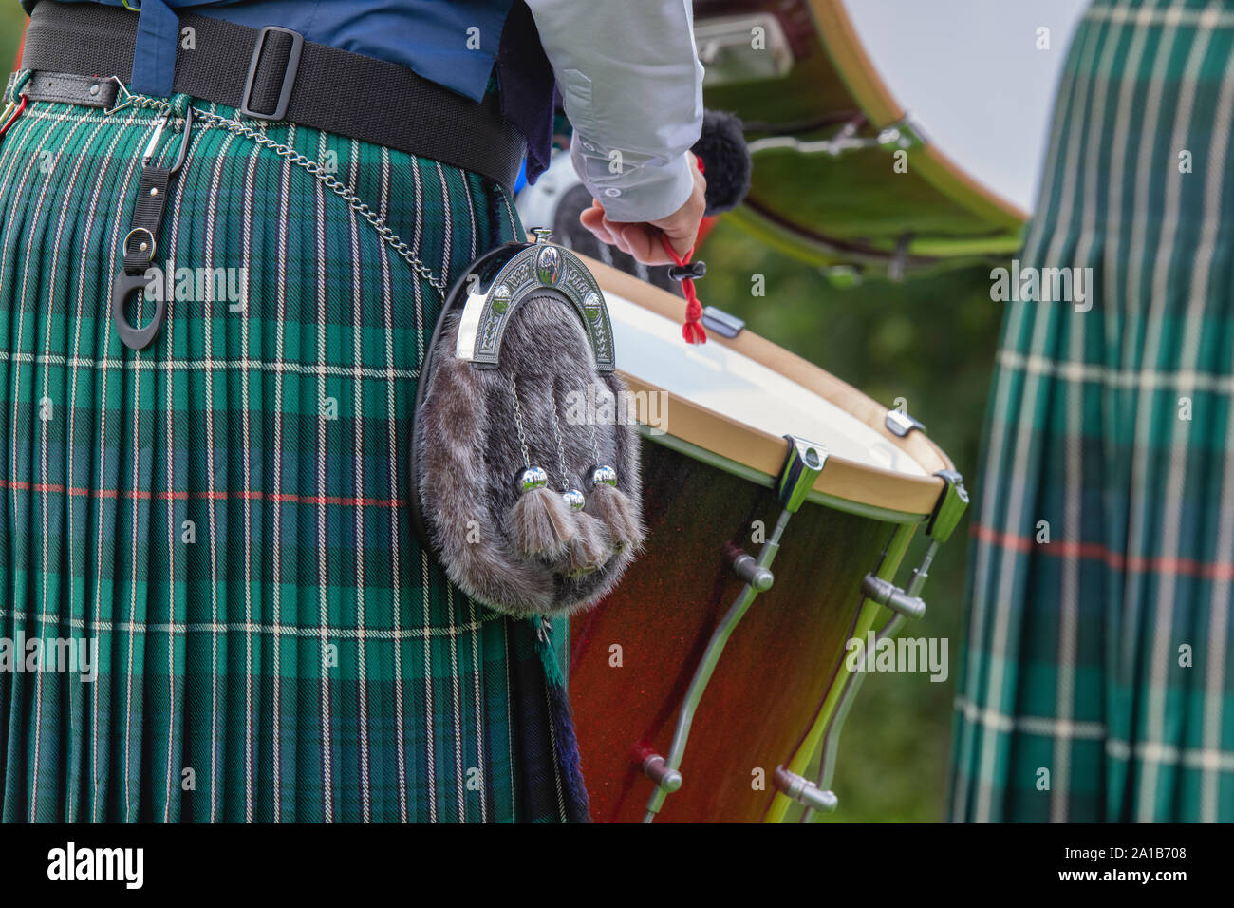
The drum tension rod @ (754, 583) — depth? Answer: 1.60m from the camera.
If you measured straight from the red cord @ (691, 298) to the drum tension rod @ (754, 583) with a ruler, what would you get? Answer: I'd say 0.23m.
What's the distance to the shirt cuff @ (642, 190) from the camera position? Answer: I'd estimate 1.38m.
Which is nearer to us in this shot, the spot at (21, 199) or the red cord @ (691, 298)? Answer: The spot at (21, 199) sits closer.
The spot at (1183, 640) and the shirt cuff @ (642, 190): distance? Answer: Around 0.45m.
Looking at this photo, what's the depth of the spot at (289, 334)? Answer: Roughly 1.31m from the viewpoint.
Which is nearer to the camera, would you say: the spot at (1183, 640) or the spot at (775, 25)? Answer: It looks like the spot at (1183, 640) is nearer.
